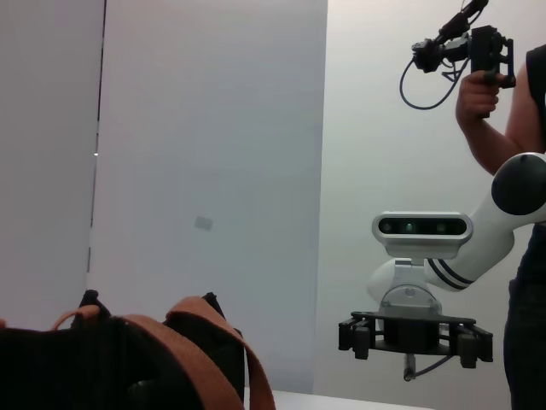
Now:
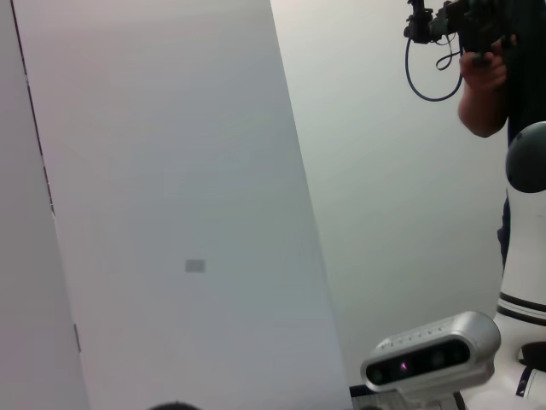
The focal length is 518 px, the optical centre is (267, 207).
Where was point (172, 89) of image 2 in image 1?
[223, 67]
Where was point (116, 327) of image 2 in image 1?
[124, 259]
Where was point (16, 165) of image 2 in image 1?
[76, 100]
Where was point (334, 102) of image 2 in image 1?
[386, 128]
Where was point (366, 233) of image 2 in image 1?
[387, 259]
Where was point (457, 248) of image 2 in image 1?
[474, 295]
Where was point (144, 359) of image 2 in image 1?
[140, 293]
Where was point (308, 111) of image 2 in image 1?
[359, 131]
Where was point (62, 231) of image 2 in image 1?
[100, 167]
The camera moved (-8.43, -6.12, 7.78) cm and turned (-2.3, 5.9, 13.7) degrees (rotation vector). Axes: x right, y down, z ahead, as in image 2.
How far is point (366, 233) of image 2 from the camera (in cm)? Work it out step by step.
Match in image 1: (387, 259)
Lens distortion: small
With the camera's turn undone = (387, 259) rotated by (2.3, -5.9, -13.7) degrees = (338, 214)
Shift in x = 338 − 366 = -28 px
Pixels from centre = 338 − 267 = 71 px
Depth = (focal length × move right − pixels from centre × move ahead) / shift = (518 × (-8.43) − 71 × 7.78) / (-28) = (-4366.74 − 552.38) / (-28) = -4919.12 / (-28) = 175.7 cm
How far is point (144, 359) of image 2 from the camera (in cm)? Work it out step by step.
Match in image 1: (140, 293)
Lens distortion: small
With the camera's turn undone = (140, 293) rotated by (2.3, -5.9, -13.7) degrees = (106, 309)
Shift in y = 309 − 359 = -50 px
Pixels from centre = 309 − 207 = 102 px
Depth = (focal length × move down − pixels from centre × move ahead) / shift = (518 × (-6.12) − 102 × 7.78) / (-50) = (-3170.16 − 793.56) / (-50) = -3963.72 / (-50) = 79.3 cm
